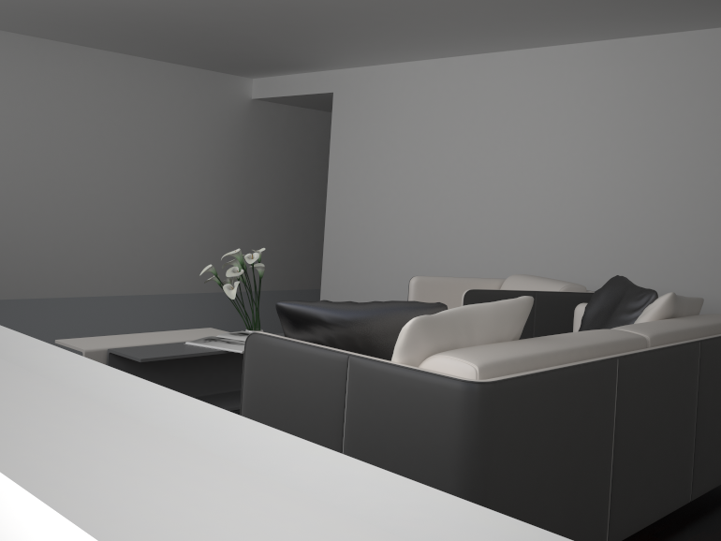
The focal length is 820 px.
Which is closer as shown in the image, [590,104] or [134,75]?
[590,104]

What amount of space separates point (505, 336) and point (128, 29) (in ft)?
18.4

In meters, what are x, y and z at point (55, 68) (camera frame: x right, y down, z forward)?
(-2.95, -1.95, 7.81)

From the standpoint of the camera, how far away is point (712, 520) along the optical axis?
3.17 metres

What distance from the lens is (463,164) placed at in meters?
7.34

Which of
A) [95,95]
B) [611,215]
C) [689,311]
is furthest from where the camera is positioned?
[95,95]

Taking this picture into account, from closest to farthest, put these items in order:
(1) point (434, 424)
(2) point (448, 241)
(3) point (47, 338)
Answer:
(1) point (434, 424) < (3) point (47, 338) < (2) point (448, 241)

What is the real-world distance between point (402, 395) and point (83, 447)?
70.6 inches

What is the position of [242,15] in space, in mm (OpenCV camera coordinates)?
(-915, -1968, 6214)

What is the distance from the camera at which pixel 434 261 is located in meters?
7.59

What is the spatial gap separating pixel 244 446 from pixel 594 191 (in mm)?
6092

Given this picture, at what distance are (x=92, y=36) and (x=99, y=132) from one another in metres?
1.08

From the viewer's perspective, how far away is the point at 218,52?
7906 mm

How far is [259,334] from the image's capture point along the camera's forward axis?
8.67 ft

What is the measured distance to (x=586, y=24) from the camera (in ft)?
19.3

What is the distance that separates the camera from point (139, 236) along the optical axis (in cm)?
867

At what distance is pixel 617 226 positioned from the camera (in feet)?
20.7

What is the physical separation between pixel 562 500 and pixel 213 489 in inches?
85.5

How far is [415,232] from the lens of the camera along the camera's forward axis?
775 centimetres

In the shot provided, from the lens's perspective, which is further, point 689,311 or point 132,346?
point 132,346

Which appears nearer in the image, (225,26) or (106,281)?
(225,26)

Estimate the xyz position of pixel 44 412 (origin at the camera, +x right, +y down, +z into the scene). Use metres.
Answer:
(-0.21, 0.09, 0.55)

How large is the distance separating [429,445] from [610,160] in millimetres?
4691
